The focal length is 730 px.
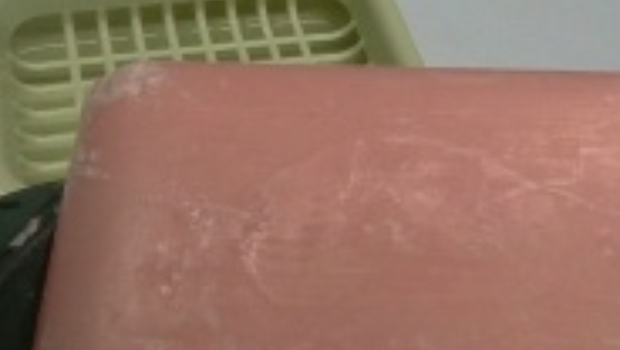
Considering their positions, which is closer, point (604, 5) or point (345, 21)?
point (345, 21)

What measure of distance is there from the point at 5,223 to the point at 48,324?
0.049 feet

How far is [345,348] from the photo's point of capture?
0.228ft

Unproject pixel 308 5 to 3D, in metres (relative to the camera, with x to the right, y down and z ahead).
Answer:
(-0.001, -0.055, 0.236)

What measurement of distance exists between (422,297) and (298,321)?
0.013 meters

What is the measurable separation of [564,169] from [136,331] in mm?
48

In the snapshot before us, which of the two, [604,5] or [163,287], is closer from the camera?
[163,287]

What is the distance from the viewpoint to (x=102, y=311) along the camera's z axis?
0.232 feet

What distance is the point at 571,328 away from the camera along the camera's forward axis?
71mm

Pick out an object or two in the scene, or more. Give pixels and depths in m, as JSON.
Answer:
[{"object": "dish", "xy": [183, 42], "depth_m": 0.226}]

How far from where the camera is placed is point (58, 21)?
0.699 ft

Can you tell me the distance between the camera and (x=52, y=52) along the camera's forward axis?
0.700 ft

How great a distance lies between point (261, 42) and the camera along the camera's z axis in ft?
0.736

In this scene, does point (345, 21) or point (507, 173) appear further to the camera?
point (345, 21)

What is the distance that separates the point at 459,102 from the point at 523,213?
0.015 metres

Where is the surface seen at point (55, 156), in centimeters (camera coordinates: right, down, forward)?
(-6.7, -0.5, 19.1)

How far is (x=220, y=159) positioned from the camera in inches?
3.13

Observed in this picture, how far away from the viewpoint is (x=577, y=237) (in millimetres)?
76
